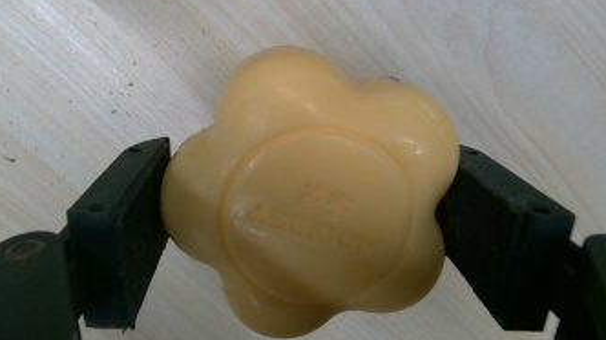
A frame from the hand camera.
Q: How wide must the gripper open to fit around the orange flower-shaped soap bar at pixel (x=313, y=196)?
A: 5.8 cm, roughly.
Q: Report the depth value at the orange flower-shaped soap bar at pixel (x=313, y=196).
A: Close to 7.3 cm.
